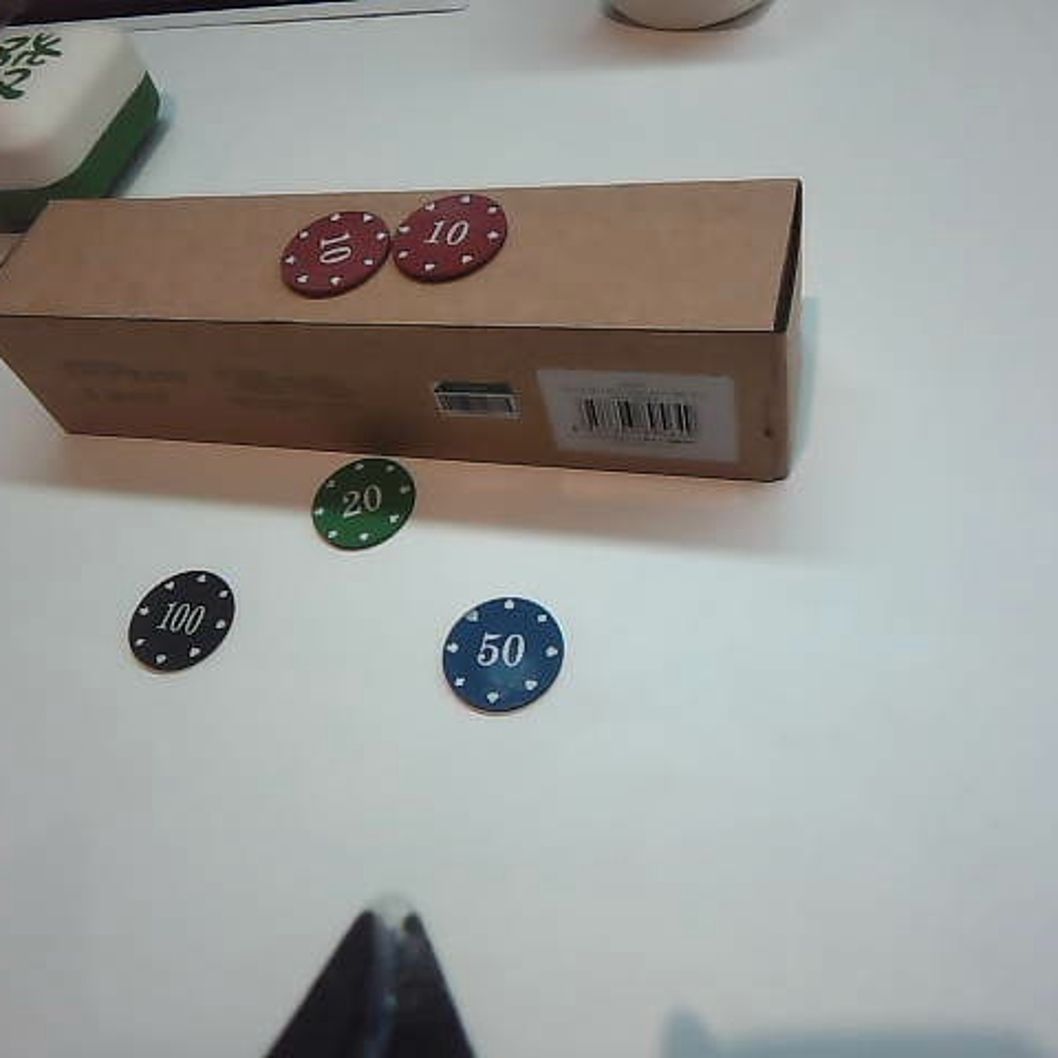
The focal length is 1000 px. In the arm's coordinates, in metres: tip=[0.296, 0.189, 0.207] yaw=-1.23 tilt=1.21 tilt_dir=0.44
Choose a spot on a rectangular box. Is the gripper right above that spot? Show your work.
Rectangular box: at (406, 331)
Going straight down, the gripper lands: below the picture
Offset right in the picture ≈ -0.049 m
Offset up in the picture ≈ 0.207 m
Picture right, in the arm's axes = (cos(yaw), sin(yaw)) = (cos(-1.23), sin(-1.23)) = (0.334, -0.942)
Picture up, in the arm's axes = (-sin(yaw), cos(yaw)) = (0.942, 0.334)
Move = offset right × picture right + offset up × picture up = -0.049 × (0.334, -0.942) + 0.207 × (0.942, 0.334) = (0.179, 0.115) m
Target = tip + move = (0.296, 0.189) + (0.179, 0.115) = (0.475, 0.304) m
Length of the move = √(0.179² + 0.115²) = 0.213 m
Lined up (within 0.02 m)? 0.213 ≥ 0.02, so no
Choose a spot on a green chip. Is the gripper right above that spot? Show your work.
Green chip: at (364, 499)
Going straight down, the gripper lands: below the picture
Offset right in the picture ≈ -0.085 m
Offset up in the picture ≈ 0.195 m
Picture right, in the arm's axes = (cos(yaw), sin(yaw)) = (cos(-1.23), sin(-1.23)) = (0.334, -0.942)
Picture up, in the arm's axes = (-sin(yaw), cos(yaw)) = (0.942, 0.334)
Move = offset right × picture right + offset up × picture up = -0.085 × (0.334, -0.942) + 0.195 × (0.942, 0.334) = (0.155, 0.145) m
Target = tip + move = (0.296, 0.189) + (0.155, 0.145) = (0.451, 0.334) m
Length of the move = √(0.155² + 0.145²) = 0.212 m
Lined up (within 0.02 m)? 0.212 ≥ 0.02, so no
